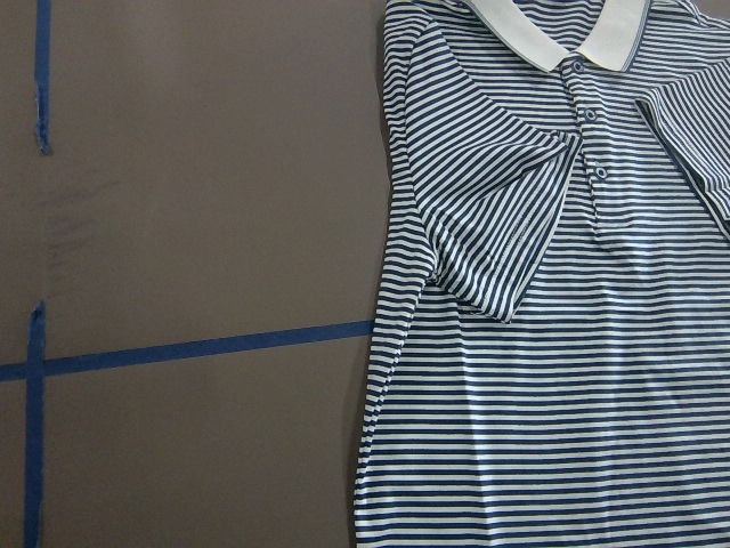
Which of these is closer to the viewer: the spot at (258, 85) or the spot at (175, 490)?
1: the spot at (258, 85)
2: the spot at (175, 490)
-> 2
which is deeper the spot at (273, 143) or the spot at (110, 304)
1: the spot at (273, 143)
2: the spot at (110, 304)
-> 1
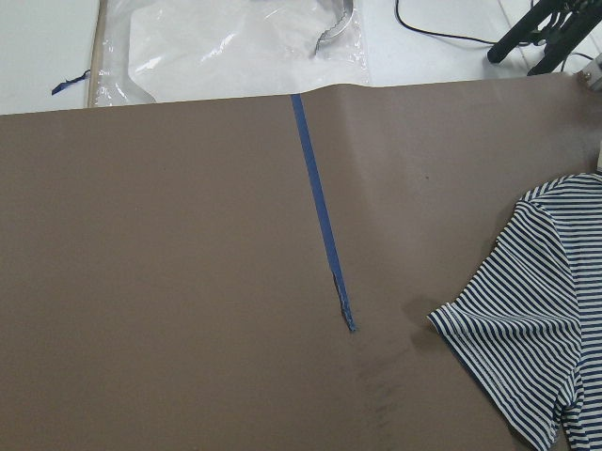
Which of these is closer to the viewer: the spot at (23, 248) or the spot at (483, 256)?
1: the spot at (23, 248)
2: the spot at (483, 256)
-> 1
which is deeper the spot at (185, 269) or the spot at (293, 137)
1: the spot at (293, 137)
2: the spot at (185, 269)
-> 1
